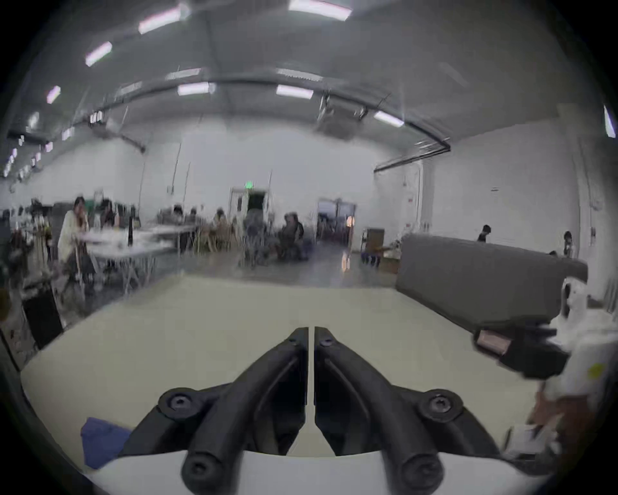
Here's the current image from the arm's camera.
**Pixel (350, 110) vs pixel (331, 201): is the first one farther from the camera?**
no

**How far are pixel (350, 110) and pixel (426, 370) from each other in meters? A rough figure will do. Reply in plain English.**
They're about 4.5 m apart.

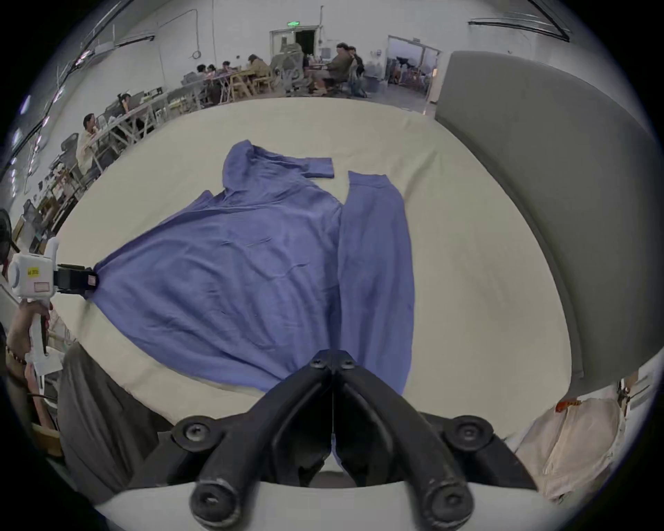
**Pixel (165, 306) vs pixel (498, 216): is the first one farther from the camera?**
no

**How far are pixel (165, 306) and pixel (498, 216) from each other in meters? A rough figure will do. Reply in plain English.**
They're about 0.7 m apart.

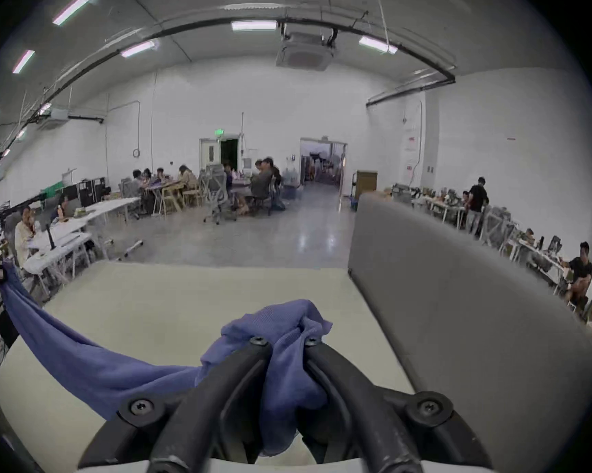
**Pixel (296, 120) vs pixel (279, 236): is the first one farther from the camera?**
yes

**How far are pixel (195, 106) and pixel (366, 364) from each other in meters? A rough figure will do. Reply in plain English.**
They're about 7.6 m apart.

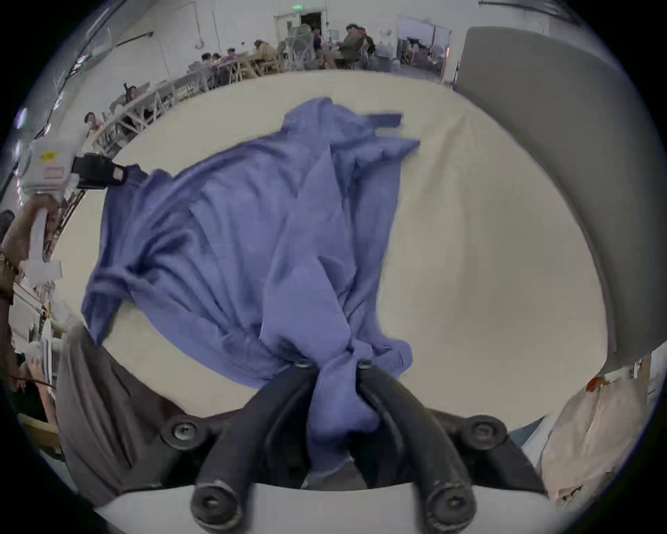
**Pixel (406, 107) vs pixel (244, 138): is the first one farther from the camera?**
yes

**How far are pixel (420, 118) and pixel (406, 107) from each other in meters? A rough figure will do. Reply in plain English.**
They're about 0.1 m apart.

